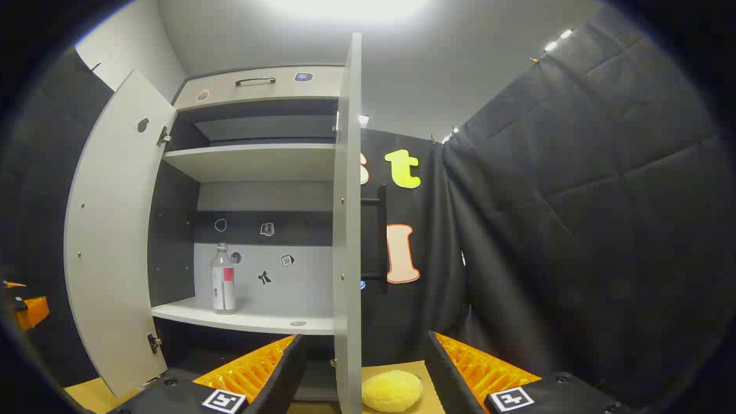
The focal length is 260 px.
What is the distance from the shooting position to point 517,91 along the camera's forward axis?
0.793 m

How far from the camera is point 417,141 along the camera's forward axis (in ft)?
4.586

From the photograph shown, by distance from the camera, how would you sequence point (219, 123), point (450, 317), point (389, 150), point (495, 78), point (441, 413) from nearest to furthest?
point (441, 413), point (219, 123), point (450, 317), point (389, 150), point (495, 78)

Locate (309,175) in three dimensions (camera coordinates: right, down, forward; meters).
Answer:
(-0.175, -0.109, 0.732)

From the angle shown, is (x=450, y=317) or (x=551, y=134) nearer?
(x=551, y=134)

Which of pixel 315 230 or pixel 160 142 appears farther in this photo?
pixel 315 230

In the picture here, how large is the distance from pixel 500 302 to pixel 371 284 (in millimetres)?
532

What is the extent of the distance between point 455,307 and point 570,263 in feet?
1.941

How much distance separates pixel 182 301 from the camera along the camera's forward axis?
51.3 cm

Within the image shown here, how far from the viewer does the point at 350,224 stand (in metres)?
0.250

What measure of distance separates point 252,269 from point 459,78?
7.644ft

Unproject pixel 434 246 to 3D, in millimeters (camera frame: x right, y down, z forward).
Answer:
(306, 200, 1089)

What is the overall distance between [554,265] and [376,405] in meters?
0.707

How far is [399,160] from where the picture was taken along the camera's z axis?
126.9cm

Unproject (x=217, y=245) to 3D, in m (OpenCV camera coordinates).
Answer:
(-0.462, 0.123, 0.652)

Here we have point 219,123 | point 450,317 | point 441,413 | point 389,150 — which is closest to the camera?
point 441,413

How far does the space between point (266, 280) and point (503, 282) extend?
860 millimetres

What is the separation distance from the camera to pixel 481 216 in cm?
101.2

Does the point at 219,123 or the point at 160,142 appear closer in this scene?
the point at 160,142

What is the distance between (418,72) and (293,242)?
2037mm

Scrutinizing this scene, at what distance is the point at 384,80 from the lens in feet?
6.708

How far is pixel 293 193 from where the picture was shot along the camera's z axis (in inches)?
30.81

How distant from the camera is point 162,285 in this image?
0.460m
